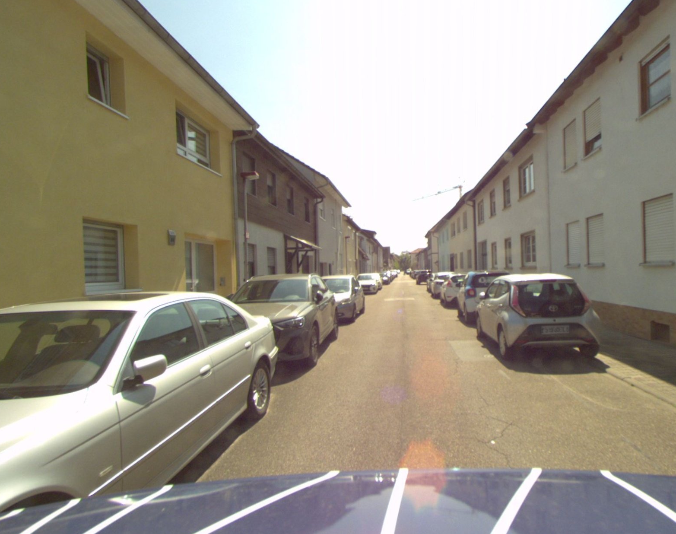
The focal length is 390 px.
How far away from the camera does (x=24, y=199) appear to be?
5.70 meters

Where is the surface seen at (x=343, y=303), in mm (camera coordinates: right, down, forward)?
(297, 1150, 12461)

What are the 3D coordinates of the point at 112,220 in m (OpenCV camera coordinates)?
(-3.55, -0.74, 7.13)

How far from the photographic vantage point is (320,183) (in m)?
23.3

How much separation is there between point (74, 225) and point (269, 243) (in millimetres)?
8589

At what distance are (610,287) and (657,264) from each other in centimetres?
174

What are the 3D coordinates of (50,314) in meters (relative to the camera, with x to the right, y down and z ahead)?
(-3.72, 0.64, 5.98)

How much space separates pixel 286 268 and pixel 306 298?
9.29 meters

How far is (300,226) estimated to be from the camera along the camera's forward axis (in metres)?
18.9

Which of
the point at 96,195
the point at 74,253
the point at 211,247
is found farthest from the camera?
the point at 211,247

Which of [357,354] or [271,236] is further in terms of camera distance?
[271,236]

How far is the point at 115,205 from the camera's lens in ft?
23.8

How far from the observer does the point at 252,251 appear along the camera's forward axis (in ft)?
44.3

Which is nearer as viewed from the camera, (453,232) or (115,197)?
(115,197)

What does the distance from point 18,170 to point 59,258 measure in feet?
3.93

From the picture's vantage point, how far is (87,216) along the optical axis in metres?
6.68

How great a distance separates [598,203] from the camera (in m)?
8.73

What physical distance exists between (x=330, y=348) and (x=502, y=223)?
12.7 meters

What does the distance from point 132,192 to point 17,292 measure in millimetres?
2675

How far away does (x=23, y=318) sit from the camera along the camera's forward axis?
18.4 ft

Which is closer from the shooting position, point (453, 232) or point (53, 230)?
point (53, 230)

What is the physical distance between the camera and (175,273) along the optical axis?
8.76 metres

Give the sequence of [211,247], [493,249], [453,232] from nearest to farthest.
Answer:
[211,247]
[493,249]
[453,232]
